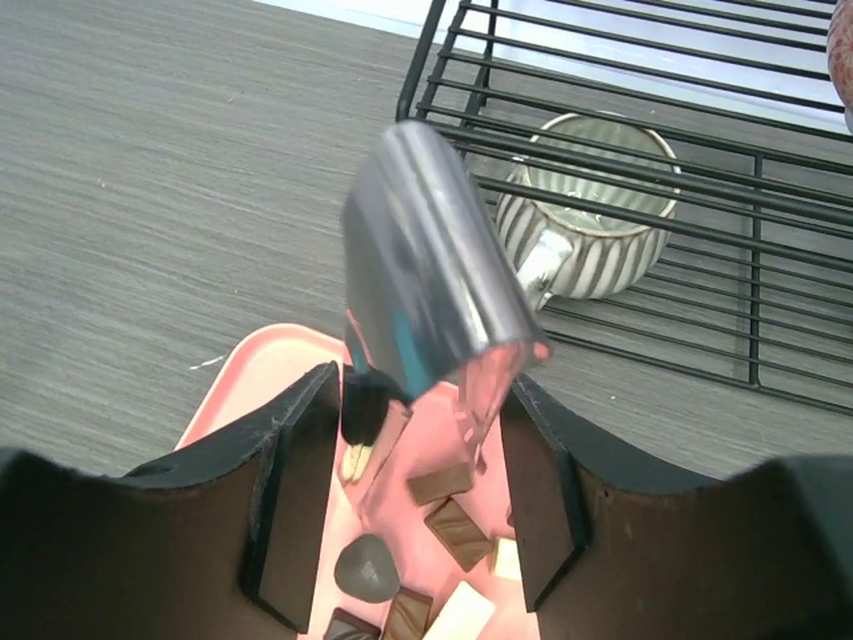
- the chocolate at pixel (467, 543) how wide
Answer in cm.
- 1.9 cm.
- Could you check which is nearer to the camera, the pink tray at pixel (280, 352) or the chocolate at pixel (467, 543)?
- The chocolate.
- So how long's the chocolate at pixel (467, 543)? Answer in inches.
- 1.3 in.
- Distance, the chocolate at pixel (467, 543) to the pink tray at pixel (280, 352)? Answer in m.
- 0.159 m.
